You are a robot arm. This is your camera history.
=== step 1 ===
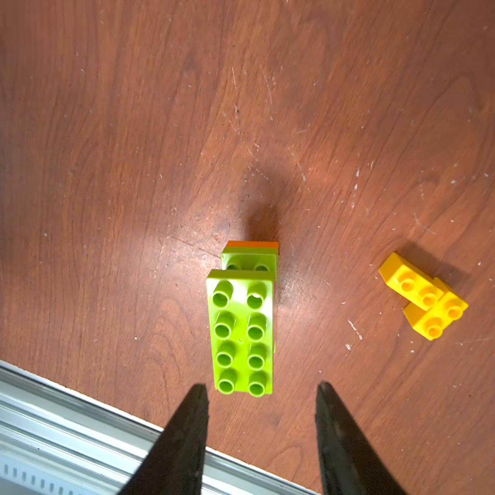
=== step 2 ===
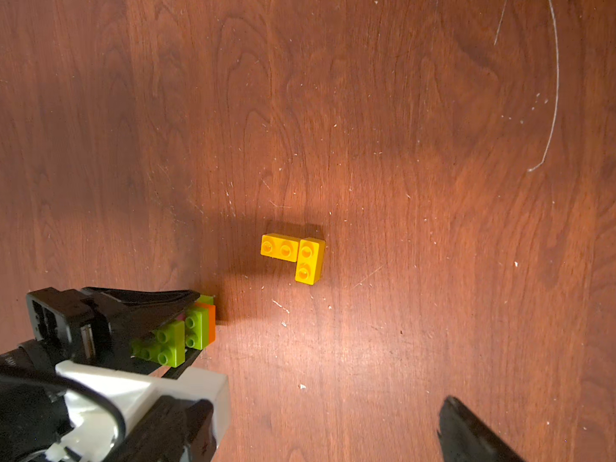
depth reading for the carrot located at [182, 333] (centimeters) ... 23.8
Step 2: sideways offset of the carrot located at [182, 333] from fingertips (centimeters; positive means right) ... -10.9
